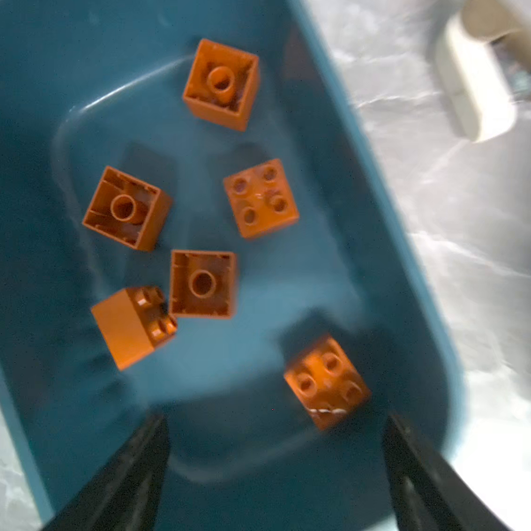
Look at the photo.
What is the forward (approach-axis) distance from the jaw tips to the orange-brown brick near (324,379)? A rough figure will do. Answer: Roughly 5 cm.
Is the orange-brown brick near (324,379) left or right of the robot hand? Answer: Right.
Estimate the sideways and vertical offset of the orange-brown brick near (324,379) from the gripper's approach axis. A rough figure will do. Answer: 2 cm to the right; 4 cm down.
